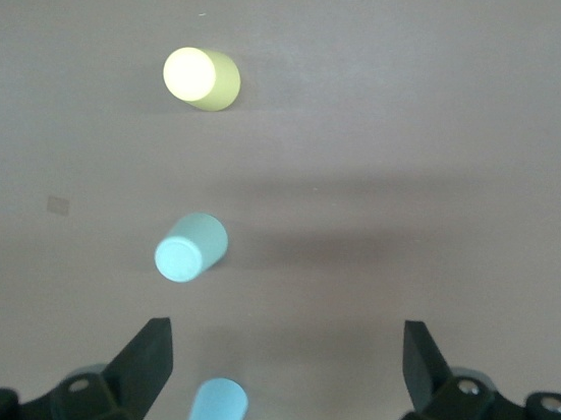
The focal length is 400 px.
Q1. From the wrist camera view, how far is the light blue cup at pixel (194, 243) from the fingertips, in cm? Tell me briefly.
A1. About 31.8 cm.

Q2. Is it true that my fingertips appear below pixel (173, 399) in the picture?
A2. No.

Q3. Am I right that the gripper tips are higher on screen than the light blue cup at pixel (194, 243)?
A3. No.

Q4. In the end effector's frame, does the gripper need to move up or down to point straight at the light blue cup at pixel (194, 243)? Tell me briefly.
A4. Go down.

